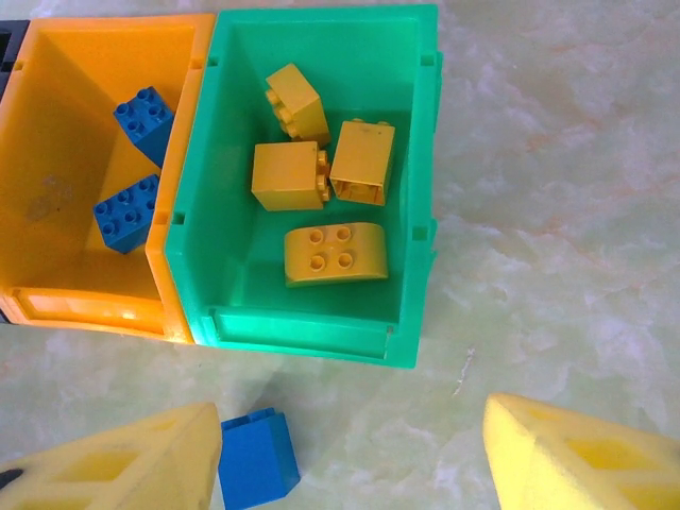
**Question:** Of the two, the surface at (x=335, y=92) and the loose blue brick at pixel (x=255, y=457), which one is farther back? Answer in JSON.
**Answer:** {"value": "surface at (x=335, y=92)"}

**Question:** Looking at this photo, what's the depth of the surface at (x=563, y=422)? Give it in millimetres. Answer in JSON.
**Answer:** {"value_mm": 75}

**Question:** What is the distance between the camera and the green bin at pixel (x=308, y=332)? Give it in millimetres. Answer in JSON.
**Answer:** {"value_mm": 211}

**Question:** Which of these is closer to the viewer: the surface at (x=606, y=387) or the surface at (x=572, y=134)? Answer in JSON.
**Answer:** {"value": "surface at (x=606, y=387)"}

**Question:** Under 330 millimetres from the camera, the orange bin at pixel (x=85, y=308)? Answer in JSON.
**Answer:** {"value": true}

